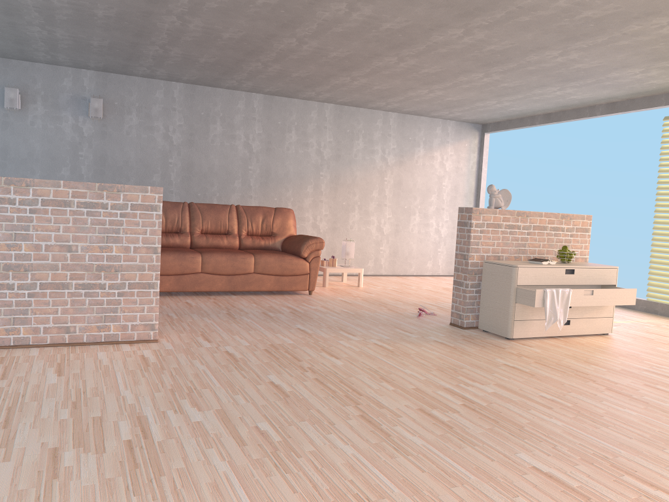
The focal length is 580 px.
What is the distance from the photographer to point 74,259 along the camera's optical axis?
3.70m

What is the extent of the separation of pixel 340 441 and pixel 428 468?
399 millimetres

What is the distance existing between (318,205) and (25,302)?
16.7ft

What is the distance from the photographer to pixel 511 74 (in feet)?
19.7

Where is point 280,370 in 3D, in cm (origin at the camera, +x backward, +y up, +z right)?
(-344, -71, -32)

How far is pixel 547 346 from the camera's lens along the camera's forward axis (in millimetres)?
4547

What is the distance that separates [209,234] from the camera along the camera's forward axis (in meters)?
6.70

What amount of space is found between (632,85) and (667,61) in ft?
3.23

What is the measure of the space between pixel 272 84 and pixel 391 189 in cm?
255

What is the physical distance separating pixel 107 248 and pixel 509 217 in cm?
333

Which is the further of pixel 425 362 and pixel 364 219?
pixel 364 219

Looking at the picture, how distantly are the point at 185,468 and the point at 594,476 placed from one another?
1.56 meters

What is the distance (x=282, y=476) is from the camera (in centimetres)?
210

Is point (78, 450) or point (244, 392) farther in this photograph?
point (244, 392)

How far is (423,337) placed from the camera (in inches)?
181

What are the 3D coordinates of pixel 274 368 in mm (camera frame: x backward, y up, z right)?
(-3491, -707, -364)

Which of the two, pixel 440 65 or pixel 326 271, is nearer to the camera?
pixel 440 65

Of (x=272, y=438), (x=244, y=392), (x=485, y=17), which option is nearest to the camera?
(x=272, y=438)

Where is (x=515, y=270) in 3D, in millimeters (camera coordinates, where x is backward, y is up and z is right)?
(-4628, -159, 1448)

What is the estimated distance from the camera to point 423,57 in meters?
5.54

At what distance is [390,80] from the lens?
21.7 ft

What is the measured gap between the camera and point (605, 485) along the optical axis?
2173 millimetres

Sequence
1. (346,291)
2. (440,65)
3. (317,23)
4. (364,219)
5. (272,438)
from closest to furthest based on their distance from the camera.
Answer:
(272,438) < (317,23) < (440,65) < (346,291) < (364,219)
